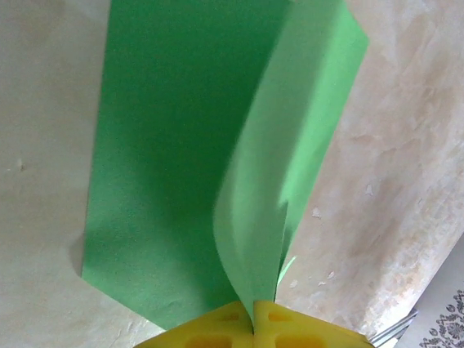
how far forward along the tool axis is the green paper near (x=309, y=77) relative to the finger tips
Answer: Around 55 millimeters forward.
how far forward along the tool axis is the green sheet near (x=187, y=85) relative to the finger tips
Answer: Around 24 millimeters forward.
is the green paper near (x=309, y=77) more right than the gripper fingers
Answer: Yes.
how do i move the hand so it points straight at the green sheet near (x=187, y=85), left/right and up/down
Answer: Adjust 18 millimeters to the left and 61 millimeters up.
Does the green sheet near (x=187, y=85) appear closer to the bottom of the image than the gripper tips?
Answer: No.
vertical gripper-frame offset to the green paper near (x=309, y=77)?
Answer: It's 61 millimeters up.
